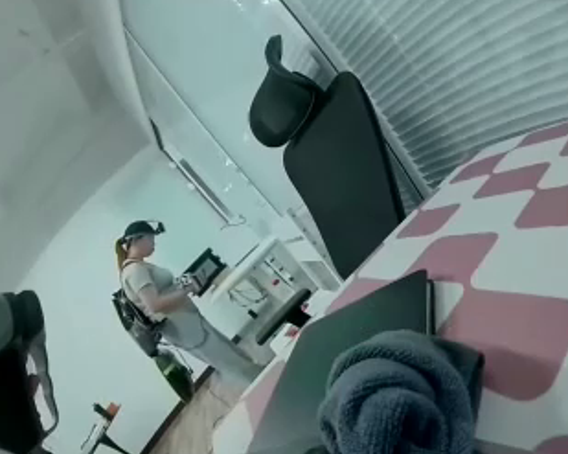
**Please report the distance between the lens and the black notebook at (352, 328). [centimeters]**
20.8 cm

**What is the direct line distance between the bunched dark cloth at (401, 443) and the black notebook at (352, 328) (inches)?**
5.7 in

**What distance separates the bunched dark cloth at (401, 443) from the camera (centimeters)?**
6.4 cm

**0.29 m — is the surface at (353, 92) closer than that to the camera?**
no

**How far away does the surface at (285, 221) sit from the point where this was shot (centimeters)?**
118.7 cm

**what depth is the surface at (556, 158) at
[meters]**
0.205 m

